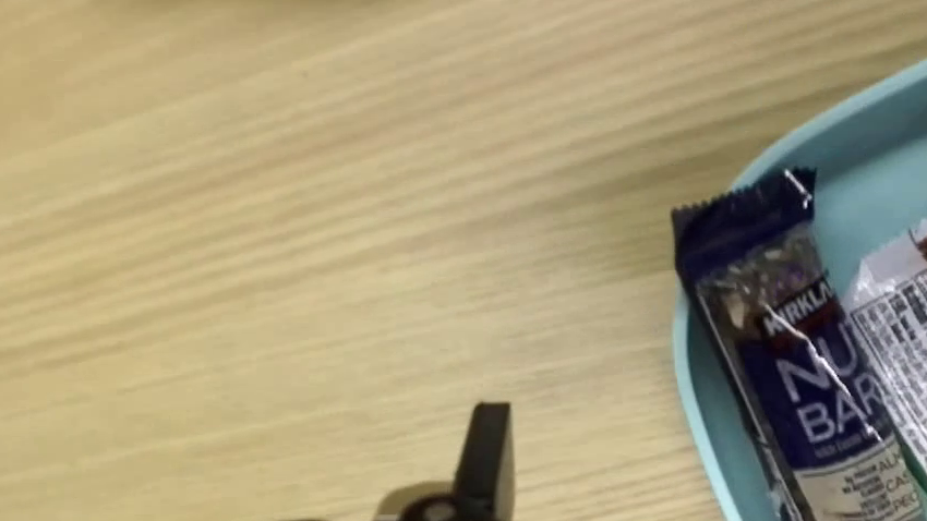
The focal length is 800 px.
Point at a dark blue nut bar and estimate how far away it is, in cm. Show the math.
Location: (815, 392)
Edge pixels: (746, 422), (876, 378)
Size in pixels = √((876 - 746)² + (422 - 378)²) = 137 px
Actual size ≈ 3.6 cm
Distance from the camera = focal length · actual size / size in pixels = 800 · 3.6 / 137 = 21.0 cm
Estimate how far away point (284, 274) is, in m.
0.27
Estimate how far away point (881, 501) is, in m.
0.22
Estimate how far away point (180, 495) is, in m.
0.30
